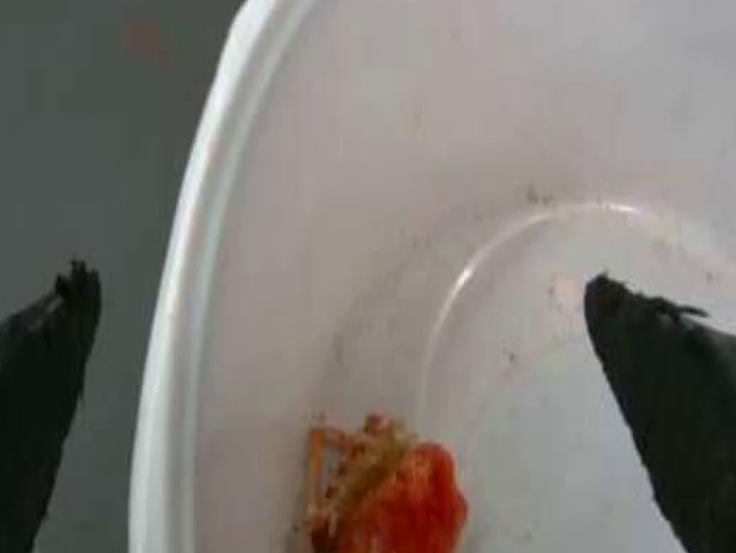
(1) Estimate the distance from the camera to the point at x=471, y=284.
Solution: The camera is 8.0 in from the point at x=471, y=284.
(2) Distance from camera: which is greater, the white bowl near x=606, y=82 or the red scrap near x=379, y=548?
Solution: The white bowl is further.
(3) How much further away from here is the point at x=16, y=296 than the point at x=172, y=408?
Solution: 3.8 in.
